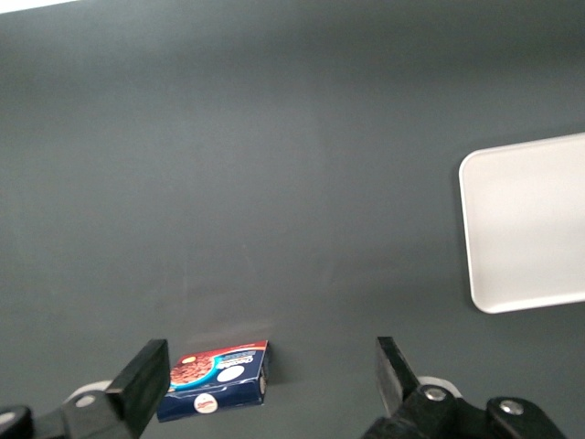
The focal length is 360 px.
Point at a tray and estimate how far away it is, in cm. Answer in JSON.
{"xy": [526, 230], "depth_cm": 50.6}
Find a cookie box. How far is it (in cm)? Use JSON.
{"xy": [218, 380], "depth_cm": 42.6}
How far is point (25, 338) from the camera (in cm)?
54.5
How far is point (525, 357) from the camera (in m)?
0.528
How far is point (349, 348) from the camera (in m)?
0.537
